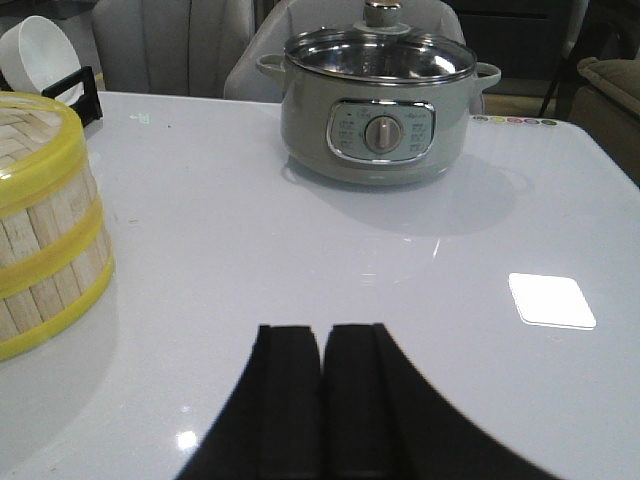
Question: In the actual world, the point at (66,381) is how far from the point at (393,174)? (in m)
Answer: approximately 0.389 m

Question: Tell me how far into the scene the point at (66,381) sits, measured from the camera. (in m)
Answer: approximately 0.360 m

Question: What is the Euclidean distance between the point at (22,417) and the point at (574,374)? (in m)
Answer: approximately 0.400 m

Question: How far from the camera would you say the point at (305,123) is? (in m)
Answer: approximately 0.582 m

